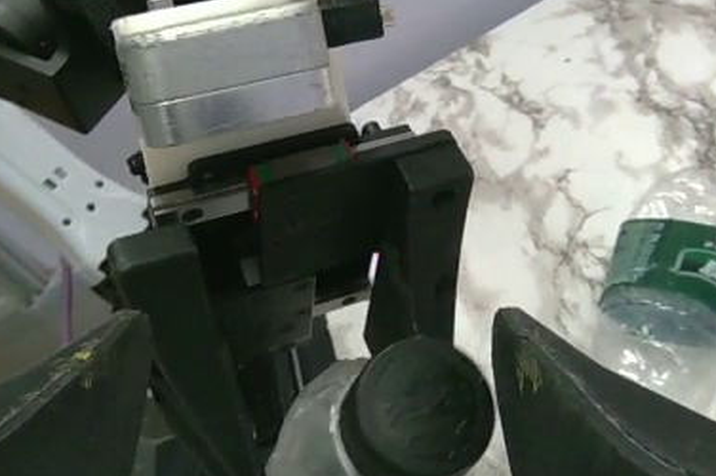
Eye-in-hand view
please estimate depth for the dark label located at (701, 261)
Measure in centimetres. -> 40.5
State the lateral offset of the black cap located at (417, 417) with respect to the gripper tips. Measure in centimetres. Count right as positive. -> 2.0
How far left or right of the fingertips is the dark label located at (701, 261)? Measure in centimetres. Count right as positive. -> 19.9
